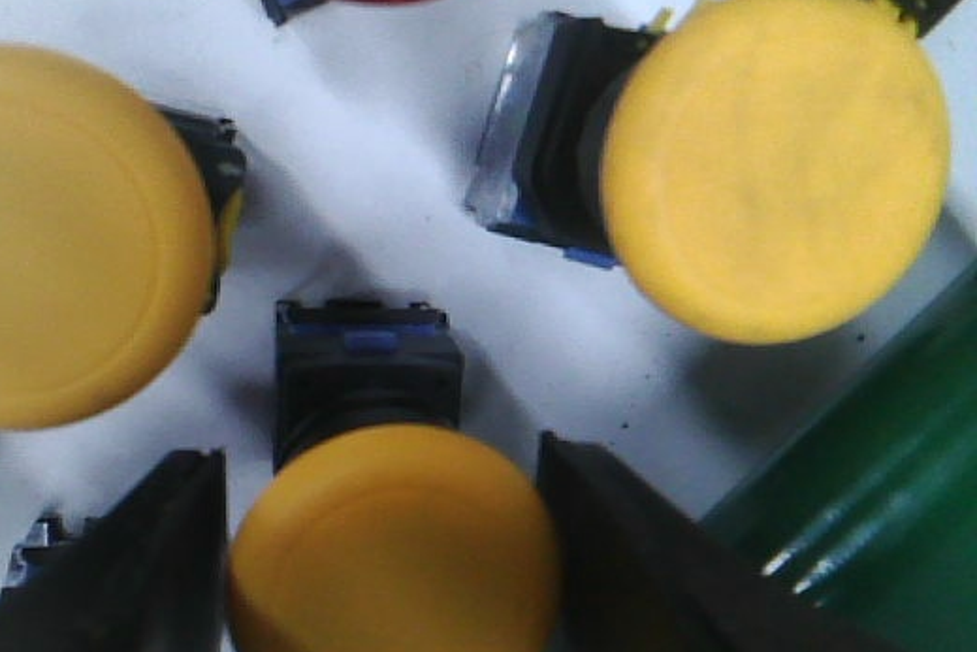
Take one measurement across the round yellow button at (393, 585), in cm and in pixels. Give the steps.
Physical span ≈ 3.8 cm
Edge pixels: (232, 585), (560, 585)
Span in the image = 560 - 232 = 328 px
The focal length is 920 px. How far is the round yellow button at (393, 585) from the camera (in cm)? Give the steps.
Distance = focal length × physical span / span in the image = 920 × 3.8 / 328 = 10.7 cm
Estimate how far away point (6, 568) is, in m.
0.17
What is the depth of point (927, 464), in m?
0.12
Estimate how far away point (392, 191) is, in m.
0.17
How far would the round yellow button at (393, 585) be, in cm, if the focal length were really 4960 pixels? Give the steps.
Distance = focal length × physical span / span in the image = 4960 × 3.8 / 328 = 57.5 cm
